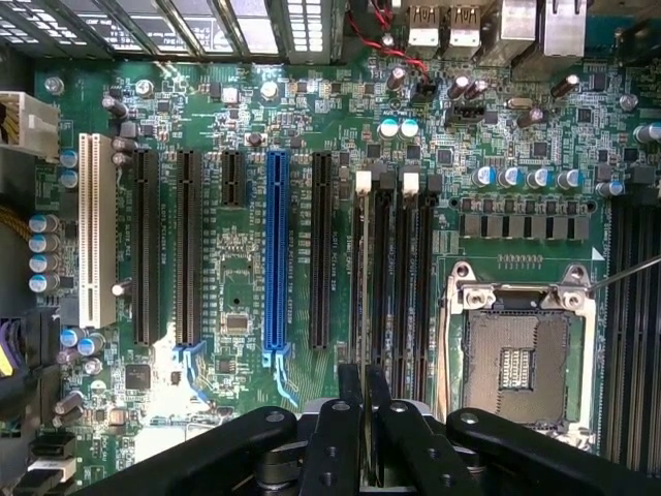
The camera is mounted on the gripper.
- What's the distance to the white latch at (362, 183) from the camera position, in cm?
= 17.5
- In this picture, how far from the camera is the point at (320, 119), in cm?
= 19.1
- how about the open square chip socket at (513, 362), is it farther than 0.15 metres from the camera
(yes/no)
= yes
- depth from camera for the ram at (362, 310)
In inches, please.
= 7.5
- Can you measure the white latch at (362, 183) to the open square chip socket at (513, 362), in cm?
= 11.4
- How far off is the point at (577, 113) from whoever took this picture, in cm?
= 19.2
